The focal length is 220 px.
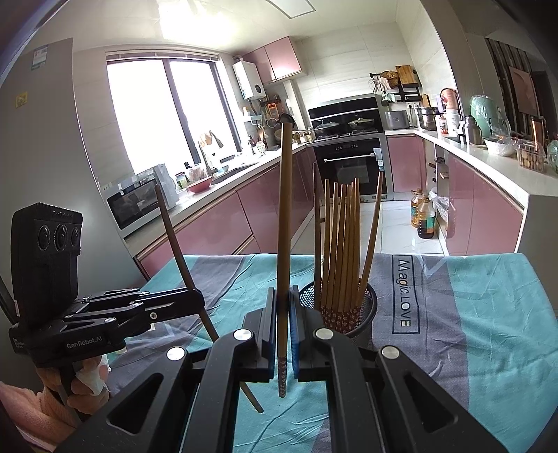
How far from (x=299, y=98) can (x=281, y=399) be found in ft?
9.479

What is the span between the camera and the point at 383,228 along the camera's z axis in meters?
1.690

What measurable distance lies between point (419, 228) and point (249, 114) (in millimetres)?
2024

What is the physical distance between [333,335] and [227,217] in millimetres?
1094

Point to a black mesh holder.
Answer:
[366,310]

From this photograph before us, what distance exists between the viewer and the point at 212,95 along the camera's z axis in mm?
1816

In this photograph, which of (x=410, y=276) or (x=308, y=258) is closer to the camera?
(x=410, y=276)

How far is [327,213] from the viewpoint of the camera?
0.221 metres

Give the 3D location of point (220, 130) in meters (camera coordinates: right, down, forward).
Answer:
(-0.628, -1.156, 1.969)

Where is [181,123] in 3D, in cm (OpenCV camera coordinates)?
(-85.7, -101.2, 150.1)

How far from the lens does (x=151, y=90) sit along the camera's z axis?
1186 millimetres

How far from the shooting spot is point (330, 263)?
217mm

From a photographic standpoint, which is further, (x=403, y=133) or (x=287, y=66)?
(x=287, y=66)

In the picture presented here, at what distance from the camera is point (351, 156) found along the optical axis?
1988 millimetres

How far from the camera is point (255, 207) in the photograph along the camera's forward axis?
135.0 cm

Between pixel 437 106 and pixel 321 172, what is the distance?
1.438 m

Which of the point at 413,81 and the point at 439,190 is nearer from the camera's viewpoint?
the point at 439,190

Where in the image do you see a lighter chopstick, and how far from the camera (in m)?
(284, 227), 0.107 m

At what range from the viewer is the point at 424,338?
7.74 inches
